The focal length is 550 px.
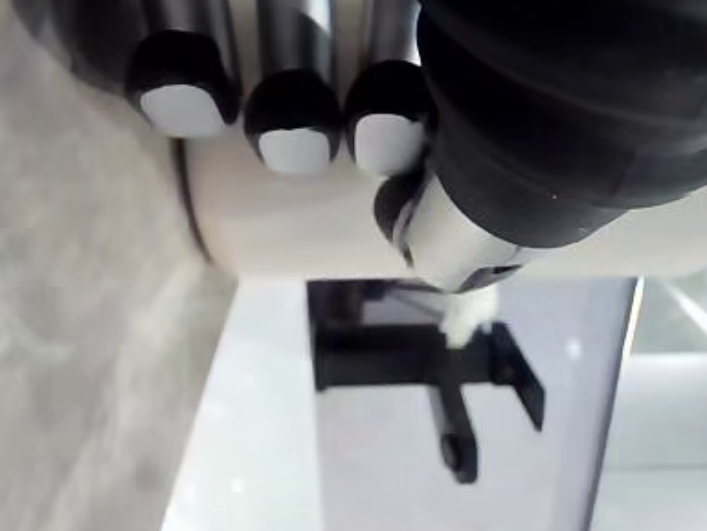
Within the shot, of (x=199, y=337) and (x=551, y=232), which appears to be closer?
(x=551, y=232)

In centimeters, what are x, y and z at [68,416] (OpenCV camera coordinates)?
(-4.9, 2.6, 9.5)

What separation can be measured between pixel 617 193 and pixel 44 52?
0.084 m

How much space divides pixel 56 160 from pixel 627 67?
0.267 ft

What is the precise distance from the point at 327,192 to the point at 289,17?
4.4 cm

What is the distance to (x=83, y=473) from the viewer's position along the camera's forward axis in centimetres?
10.1

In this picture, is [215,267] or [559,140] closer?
[559,140]

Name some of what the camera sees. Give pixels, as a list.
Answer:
- cup [605, 239]

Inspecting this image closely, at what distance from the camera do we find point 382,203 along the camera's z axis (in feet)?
0.403

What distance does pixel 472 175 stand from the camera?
0.079 meters

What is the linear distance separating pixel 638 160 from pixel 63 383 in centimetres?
9.3

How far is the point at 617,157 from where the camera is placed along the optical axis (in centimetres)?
6.7

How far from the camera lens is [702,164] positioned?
2.86 inches

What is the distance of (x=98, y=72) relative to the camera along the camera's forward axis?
0.091 meters

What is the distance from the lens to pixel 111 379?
0.107m

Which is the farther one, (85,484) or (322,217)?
(322,217)

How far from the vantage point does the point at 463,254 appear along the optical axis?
106 mm

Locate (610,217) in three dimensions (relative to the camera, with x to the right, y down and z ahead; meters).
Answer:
(0.039, -0.007, 0.084)
